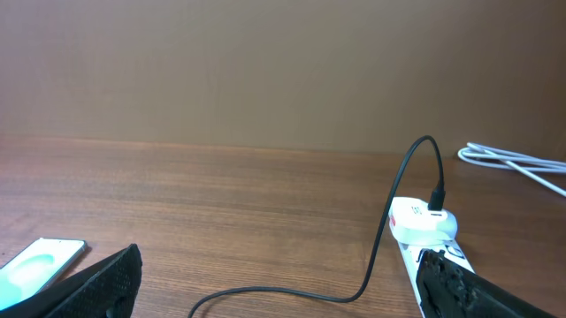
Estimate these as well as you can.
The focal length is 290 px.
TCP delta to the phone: 27.7 cm to the left / 17.5 cm down / 17.0 cm forward.
